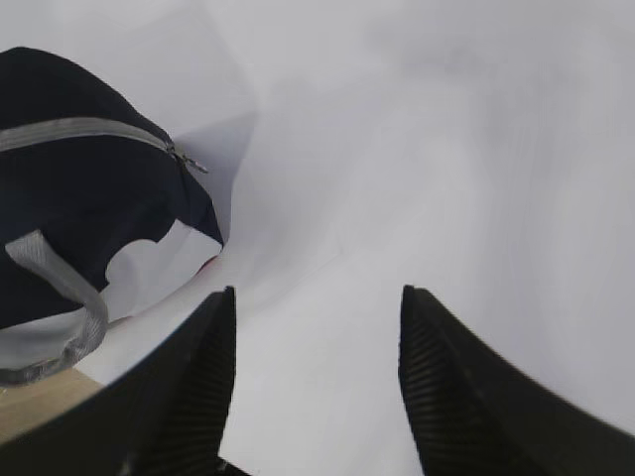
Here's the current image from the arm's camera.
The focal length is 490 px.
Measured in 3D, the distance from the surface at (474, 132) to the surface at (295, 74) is 0.19 meters.
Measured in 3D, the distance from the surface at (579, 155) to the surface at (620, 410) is 0.22 meters.
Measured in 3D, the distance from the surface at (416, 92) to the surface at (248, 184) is 0.19 meters.
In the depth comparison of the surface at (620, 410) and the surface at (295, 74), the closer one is the surface at (620, 410).
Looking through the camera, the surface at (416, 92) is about 0.49 meters away.
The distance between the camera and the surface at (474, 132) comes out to 0.47 meters.
